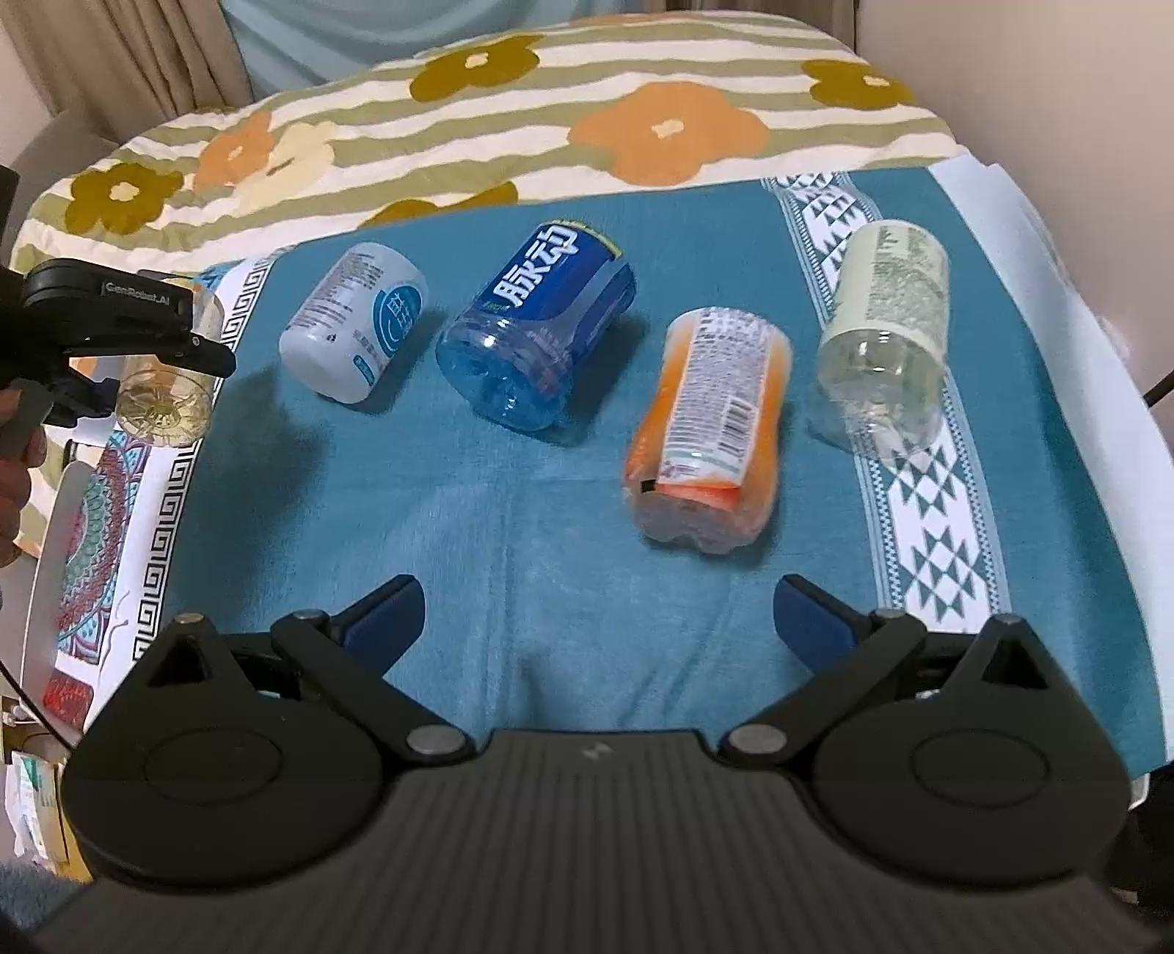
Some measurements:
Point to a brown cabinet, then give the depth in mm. Not found
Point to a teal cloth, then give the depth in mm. 478,514, 248 millimetres
